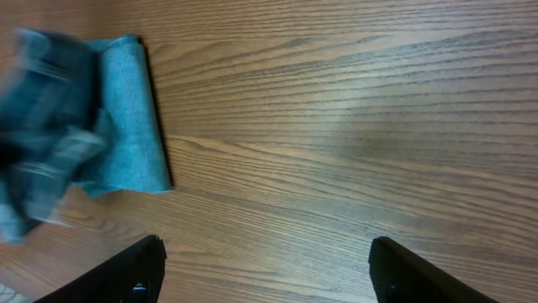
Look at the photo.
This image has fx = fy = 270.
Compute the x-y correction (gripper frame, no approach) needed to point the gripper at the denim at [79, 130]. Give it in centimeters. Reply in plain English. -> The alignment correction needed for the denim at [79, 130] in the gripper's own frame is 25.1 cm left and 5.5 cm down.
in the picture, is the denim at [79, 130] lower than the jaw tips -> No.
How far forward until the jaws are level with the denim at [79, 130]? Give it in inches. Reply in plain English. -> Along the gripper's pointing direction, the denim at [79, 130] lies ahead of the fingertips by 10.4 in.
